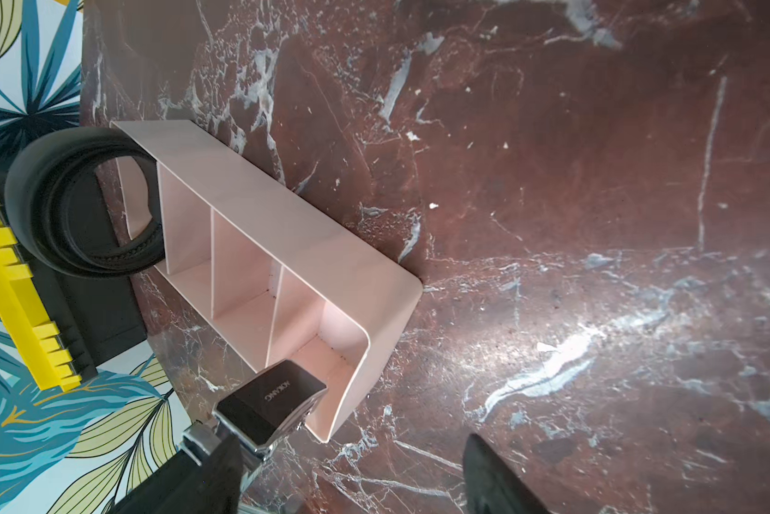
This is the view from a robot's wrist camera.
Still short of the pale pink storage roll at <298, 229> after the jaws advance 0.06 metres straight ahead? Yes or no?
yes
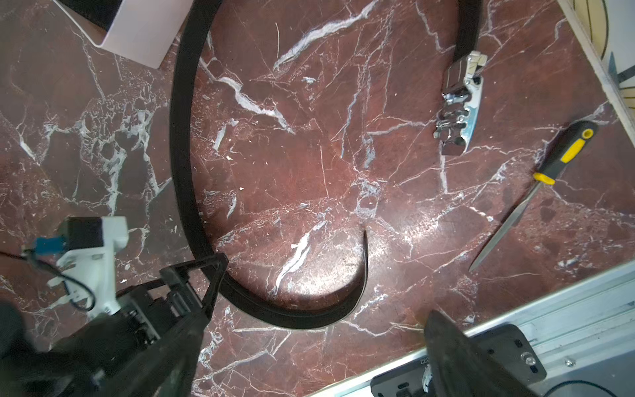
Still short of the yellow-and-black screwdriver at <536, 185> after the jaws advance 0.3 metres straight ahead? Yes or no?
no
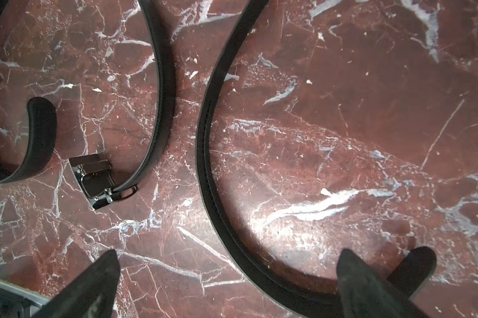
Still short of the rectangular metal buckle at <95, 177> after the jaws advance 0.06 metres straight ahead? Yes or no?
yes
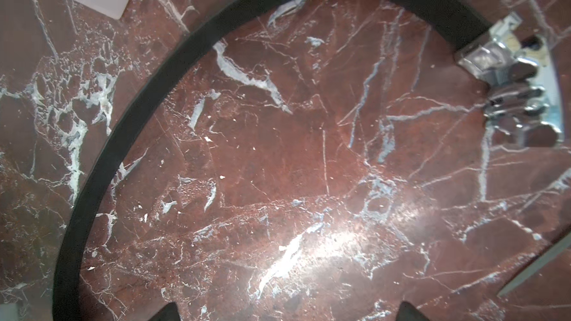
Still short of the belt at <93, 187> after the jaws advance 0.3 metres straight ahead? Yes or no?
no
